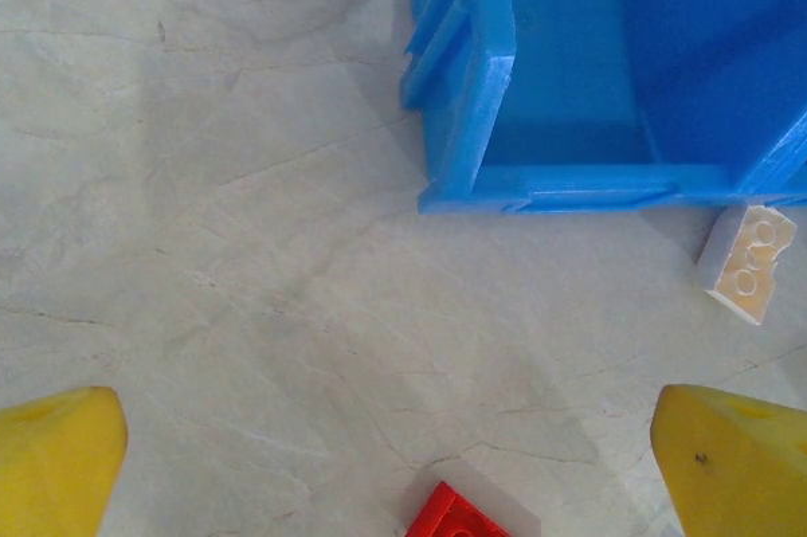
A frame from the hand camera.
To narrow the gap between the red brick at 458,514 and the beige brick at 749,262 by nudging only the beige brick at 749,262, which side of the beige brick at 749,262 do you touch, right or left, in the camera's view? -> right
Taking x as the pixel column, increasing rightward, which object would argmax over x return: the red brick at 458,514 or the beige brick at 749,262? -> the beige brick
